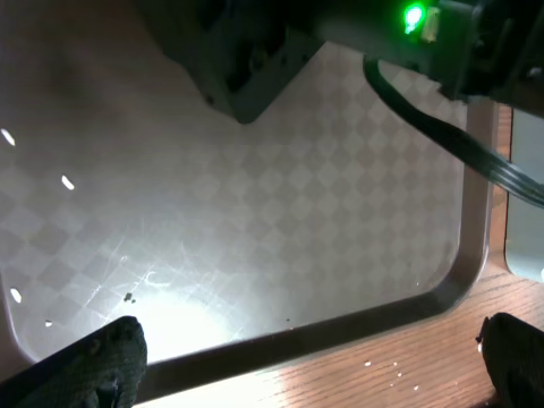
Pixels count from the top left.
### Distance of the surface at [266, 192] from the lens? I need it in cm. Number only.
20.6

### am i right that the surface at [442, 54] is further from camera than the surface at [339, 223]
No.

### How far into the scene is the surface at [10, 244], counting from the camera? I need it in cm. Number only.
17.2

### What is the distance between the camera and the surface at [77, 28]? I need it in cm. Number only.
16.6

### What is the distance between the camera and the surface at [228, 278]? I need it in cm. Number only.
20.8

